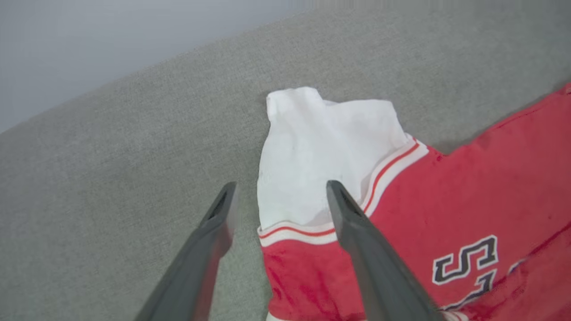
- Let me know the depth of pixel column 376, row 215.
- approximately 198 mm
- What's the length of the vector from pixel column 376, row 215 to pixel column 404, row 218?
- approximately 26 mm
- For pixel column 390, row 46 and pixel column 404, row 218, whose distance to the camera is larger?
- pixel column 390, row 46
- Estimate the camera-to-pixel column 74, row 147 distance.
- approximately 218 mm
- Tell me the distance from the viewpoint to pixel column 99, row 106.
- approximately 227 mm
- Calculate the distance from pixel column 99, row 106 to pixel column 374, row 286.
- approximately 292 mm
